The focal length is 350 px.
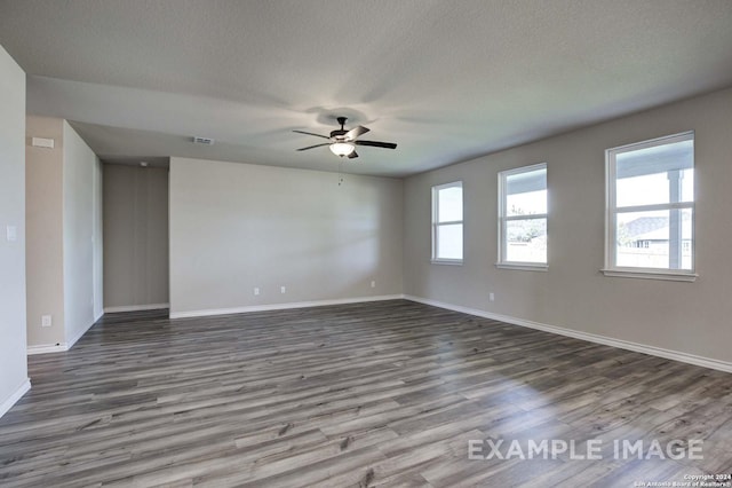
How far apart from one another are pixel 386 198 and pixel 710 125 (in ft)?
17.3

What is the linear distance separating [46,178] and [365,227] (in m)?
5.12

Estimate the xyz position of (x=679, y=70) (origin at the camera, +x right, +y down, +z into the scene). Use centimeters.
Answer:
(262, -145, 294)

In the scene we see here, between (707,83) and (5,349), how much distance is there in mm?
6197

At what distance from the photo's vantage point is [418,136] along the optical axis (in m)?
4.79

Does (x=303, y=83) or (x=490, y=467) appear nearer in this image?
(x=490, y=467)

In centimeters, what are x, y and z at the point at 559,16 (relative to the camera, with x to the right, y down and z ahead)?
(124, -145, 225)

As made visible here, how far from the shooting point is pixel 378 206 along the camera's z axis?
773 centimetres

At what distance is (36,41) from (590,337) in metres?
6.07

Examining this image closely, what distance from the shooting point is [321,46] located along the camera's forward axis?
2.58 meters

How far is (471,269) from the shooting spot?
20.2 feet

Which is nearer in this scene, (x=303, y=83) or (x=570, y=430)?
(x=570, y=430)

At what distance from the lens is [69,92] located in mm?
3352

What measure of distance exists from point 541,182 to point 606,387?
306cm

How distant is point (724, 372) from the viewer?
328cm

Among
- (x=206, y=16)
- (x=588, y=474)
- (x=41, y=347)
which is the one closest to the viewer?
(x=588, y=474)

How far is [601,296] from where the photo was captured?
4.30m

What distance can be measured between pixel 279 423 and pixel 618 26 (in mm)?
3521

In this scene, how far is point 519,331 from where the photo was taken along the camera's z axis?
488 centimetres

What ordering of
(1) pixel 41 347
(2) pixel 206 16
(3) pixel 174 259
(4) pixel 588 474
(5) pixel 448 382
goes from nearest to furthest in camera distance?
(4) pixel 588 474
(2) pixel 206 16
(5) pixel 448 382
(1) pixel 41 347
(3) pixel 174 259

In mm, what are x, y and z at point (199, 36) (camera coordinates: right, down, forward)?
(-1163, -1451, 2457)

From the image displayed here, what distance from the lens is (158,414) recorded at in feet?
8.32
